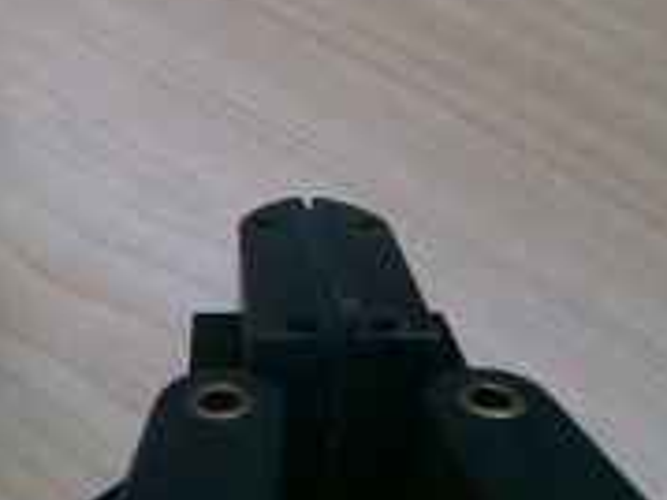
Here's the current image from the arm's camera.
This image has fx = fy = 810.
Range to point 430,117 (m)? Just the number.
0.228

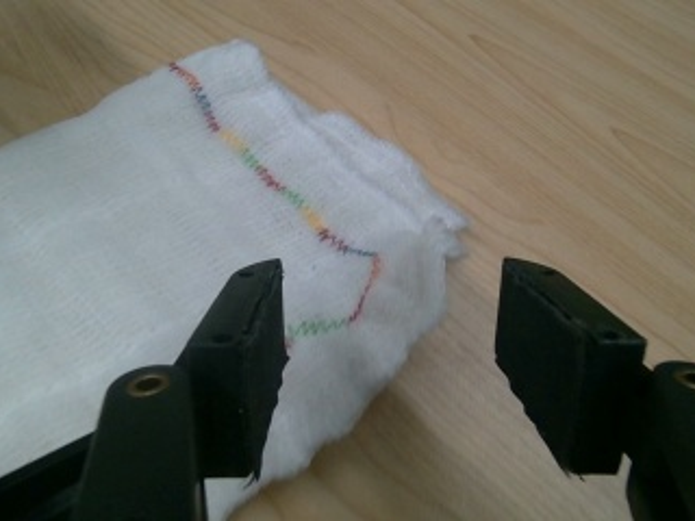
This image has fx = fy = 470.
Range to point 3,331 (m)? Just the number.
0.130

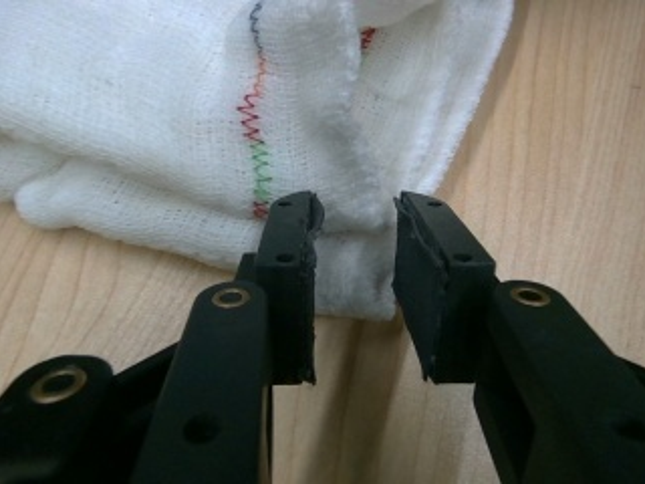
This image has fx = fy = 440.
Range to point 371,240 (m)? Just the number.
0.103

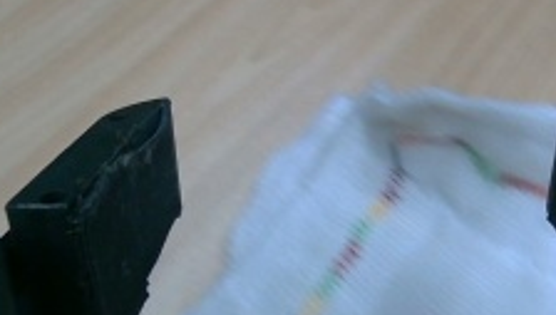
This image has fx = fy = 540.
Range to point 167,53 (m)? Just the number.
0.236

